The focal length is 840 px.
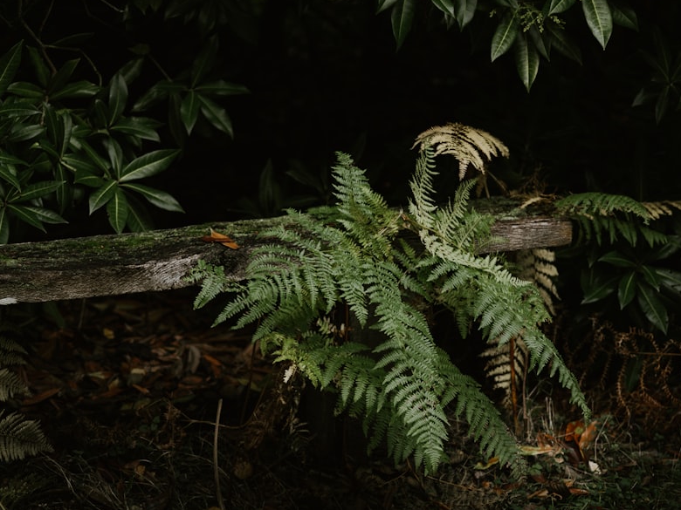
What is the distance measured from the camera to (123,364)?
13.1ft

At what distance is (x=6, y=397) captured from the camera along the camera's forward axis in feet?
9.88

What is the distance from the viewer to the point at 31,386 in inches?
146

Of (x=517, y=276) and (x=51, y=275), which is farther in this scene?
(x=517, y=276)

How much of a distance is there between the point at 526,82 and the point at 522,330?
3.22 ft

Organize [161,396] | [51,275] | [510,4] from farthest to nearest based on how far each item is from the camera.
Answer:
[161,396] → [510,4] → [51,275]

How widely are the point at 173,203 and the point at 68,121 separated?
0.52 m

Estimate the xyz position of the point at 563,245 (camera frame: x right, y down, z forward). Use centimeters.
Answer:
(91, -4, 349)

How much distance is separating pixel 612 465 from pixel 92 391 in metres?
2.28

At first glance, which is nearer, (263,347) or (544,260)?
(263,347)

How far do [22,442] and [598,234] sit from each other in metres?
2.35

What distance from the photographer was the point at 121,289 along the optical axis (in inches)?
108

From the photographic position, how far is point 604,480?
3.42m

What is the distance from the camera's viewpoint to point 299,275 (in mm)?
2691

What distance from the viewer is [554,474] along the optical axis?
11.4 ft

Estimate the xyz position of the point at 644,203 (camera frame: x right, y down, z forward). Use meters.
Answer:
(1.22, -0.21, 3.45)

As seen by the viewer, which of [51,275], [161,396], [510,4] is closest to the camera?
[51,275]

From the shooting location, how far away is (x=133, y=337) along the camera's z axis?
4.27m

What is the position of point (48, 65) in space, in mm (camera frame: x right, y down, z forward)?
(-1357, -881, 3883)

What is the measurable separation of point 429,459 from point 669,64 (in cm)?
205

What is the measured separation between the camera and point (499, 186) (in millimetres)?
3609

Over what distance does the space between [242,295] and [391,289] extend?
0.48 m
